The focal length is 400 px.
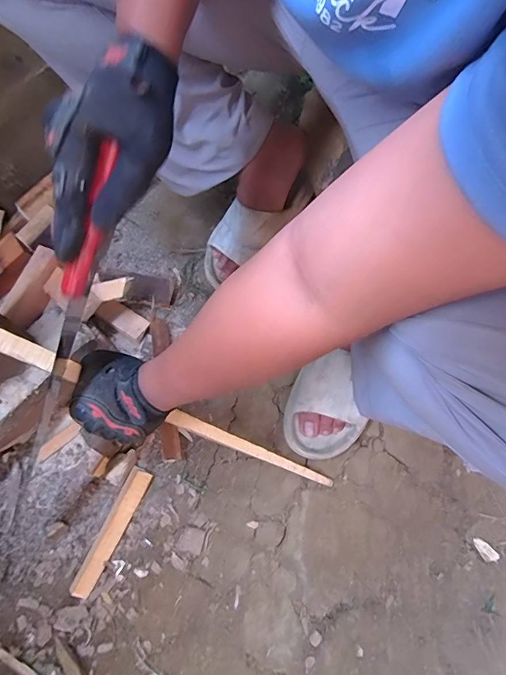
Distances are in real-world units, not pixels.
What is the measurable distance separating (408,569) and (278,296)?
0.50 meters

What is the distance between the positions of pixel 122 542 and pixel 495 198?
61.4 cm

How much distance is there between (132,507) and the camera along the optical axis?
0.58m

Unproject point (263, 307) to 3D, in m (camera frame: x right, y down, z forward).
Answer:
(0.008, -0.021, 0.282)

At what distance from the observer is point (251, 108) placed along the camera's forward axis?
558 millimetres

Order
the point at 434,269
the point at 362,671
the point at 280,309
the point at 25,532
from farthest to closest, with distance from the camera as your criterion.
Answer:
the point at 25,532
the point at 362,671
the point at 280,309
the point at 434,269

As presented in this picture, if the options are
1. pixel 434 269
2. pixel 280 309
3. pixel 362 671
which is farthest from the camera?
pixel 362 671

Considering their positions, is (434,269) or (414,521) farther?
(414,521)

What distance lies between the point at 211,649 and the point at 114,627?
5.38 inches

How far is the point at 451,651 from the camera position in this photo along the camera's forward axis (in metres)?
0.53

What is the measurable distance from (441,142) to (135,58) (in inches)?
10.00

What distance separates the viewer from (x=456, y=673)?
1.717 feet

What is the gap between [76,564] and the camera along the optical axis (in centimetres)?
56.6

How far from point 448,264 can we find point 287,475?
47.8 centimetres

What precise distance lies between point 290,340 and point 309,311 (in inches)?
1.11

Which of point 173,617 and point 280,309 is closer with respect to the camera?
point 280,309

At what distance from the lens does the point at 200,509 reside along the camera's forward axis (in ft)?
1.92

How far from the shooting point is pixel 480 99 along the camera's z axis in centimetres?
16.2

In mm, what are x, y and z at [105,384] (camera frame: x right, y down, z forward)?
(-161, 51, 436)

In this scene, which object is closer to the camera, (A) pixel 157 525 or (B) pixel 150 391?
(B) pixel 150 391

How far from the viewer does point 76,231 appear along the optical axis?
1.061ft

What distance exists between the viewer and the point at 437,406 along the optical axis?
0.25 meters

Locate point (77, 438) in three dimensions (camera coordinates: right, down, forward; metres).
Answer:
(-0.272, 0.157, 0.619)
